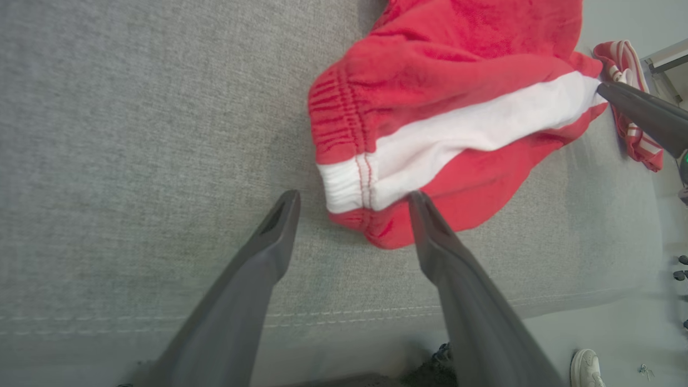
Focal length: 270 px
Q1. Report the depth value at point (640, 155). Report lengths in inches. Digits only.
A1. 13

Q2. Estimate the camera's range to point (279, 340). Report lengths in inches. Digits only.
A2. 5

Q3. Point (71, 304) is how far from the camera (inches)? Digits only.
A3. 4

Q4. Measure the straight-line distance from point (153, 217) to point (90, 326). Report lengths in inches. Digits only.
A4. 2

